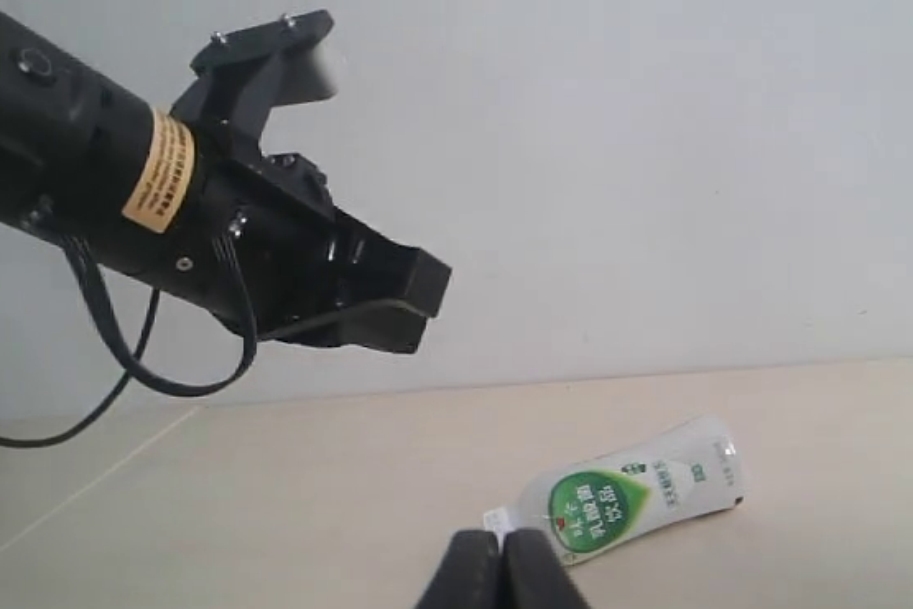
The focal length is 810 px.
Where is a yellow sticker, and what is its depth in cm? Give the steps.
Location: (158, 170)
Edges: (146, 228), (178, 122)
Apparent span = √((178 − 146)² + (228 − 122)²) = 111 px
True span ≈ 4.2 cm
Distance from the camera = focal length × true span / apparent span = 810 × 4.2 / 111 = 30.6 cm
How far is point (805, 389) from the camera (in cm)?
67.8
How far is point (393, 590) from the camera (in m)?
0.595
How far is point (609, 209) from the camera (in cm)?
71.5
